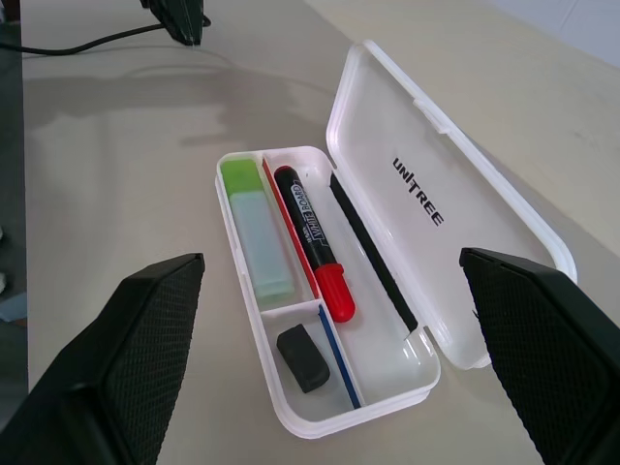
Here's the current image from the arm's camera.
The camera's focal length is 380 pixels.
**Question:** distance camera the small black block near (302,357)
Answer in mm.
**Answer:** 208

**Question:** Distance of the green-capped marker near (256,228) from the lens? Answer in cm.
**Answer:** 27.1

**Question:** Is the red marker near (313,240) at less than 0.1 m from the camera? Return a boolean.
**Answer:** false

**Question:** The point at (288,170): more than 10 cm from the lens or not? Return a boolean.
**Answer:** true

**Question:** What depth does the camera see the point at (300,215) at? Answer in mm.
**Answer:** 268

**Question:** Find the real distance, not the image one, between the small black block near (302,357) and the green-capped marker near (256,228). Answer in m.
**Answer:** 0.100

